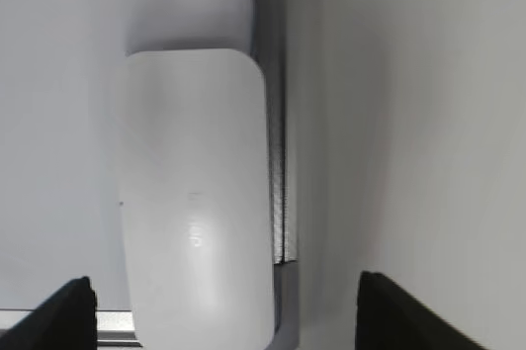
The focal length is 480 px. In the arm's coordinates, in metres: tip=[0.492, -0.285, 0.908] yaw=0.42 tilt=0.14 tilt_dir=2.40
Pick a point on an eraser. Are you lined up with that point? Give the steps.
Eraser: pixel (192, 200)
Spot straight below the gripper: (232, 202)
Error right in the image ≈ -0.017 m
Error up in the image ≈ 0.001 m
Image right, in the arm's axes = (cos(yaw), sin(yaw)) = (cos(0.42), sin(0.42)) = (0.913, 0.408)
Image up, in the arm's axes = (-sin(yaw), cos(yaw)) = (-0.408, 0.913)
Move = error right · image right + error up · image up = -0.017 · (0.913, 0.408) + 0.001 · (-0.408, 0.913) = (-0.016, -0.006) m
Goal = tip + move = (0.492, -0.285) + (-0.016, -0.006) = (0.476, -0.291) m
Distance to move = √((-0.016)² + (-0.006)²) = 0.017 m
Lined up (within 0.02 m)? 0.017 < 0.02, so yes
